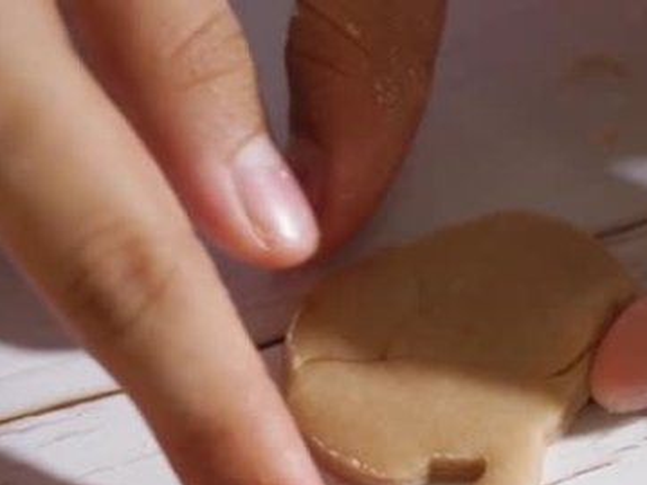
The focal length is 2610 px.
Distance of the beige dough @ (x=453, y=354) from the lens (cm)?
36 cm.
